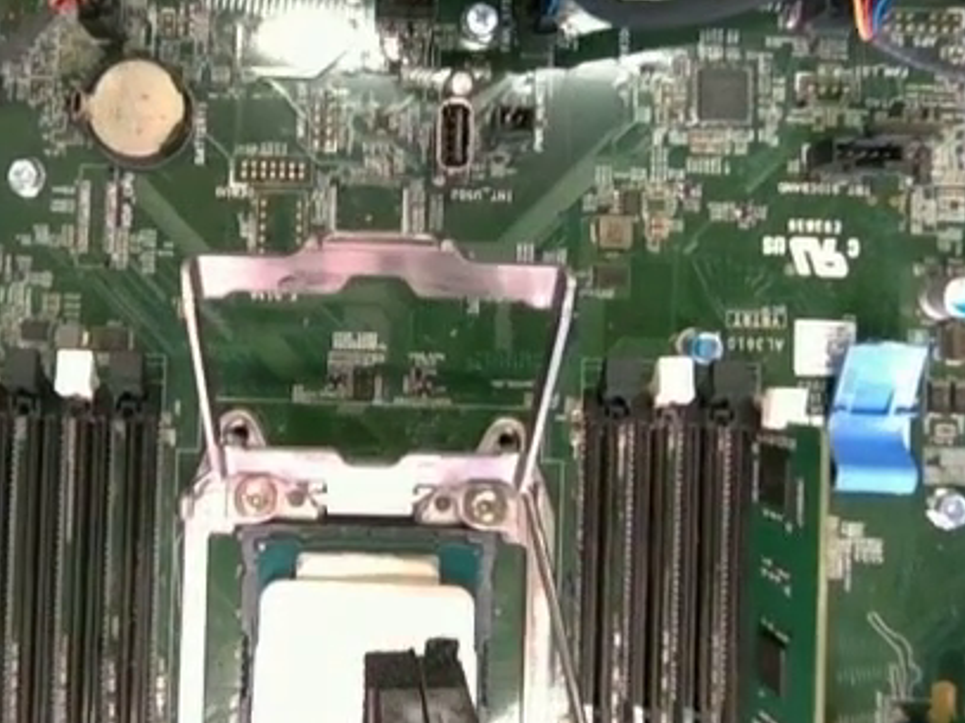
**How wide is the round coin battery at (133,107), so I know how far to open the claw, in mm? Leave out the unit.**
23

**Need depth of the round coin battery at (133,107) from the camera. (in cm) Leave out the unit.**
19.2

